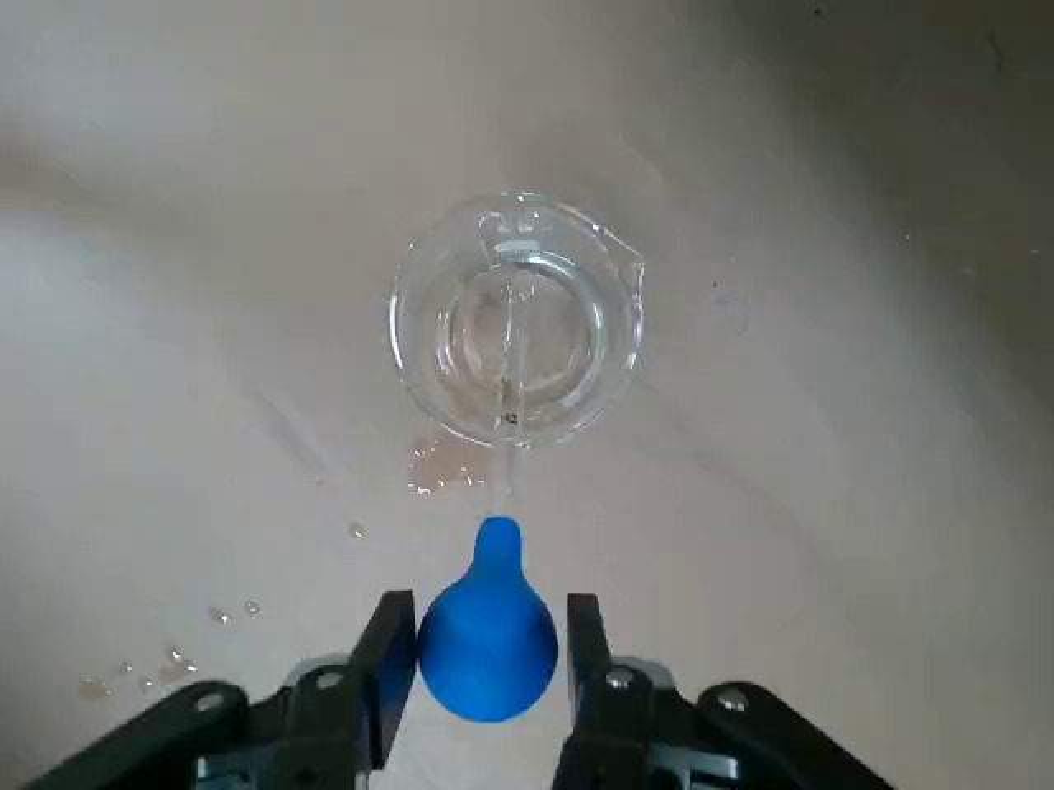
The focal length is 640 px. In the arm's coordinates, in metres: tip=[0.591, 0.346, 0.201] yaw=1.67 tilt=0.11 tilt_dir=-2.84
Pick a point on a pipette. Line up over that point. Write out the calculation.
Pipette: at (489, 618)
Where the gripper would land: (494, 621)
Gap right in the image: about -0.001 m
Gap up in the image: about 0.003 m
Image right, in the arm's axes = (cos(yaw), sin(yaw)) = (cos(1.67), sin(1.67)) = (-0.099, 0.995)
Image up, in the arm's axes = (-sin(yaw), cos(yaw)) = (-0.995, -0.099)
Move = gap right * image right + gap up * image up = -0.001 * (-0.099, 0.995) + 0.003 * (-0.995, -0.099) = (-0.003, -0.001) m
New position = tip + move = (0.591, 0.346) + (-0.003, -0.001) = (0.588, 0.345) m
Distance to move = sqrt((-0.003)^2 + (-0.001)^2) = 0.003 m
Lined up before the move (within 0.02 m)? 0.003 < 0.02, so yes
